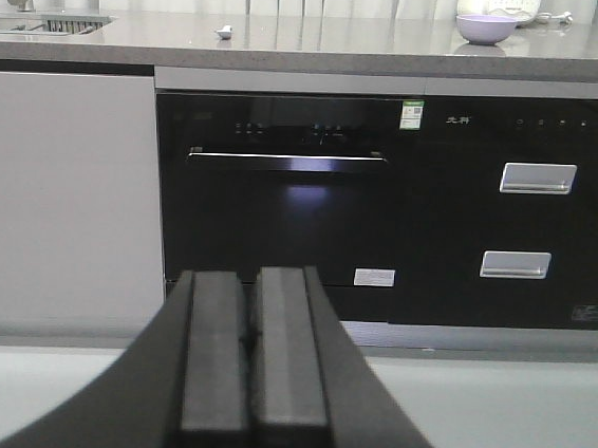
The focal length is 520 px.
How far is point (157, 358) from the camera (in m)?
0.08
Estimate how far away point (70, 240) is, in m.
1.30
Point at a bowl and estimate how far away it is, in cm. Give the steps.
Position in the image: (486, 29)
Opposite edges: (487, 15), (487, 44)
Size in pixels = 44 - 15 = 29 px
Real size ≈ 6.7 cm
Distance from the camera = focal length × real size / size in pixels = 520 × 6.7 / 29 = 120.1 cm
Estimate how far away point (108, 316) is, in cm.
139.3
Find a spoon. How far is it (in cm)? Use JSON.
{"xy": [224, 33], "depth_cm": 120.5}
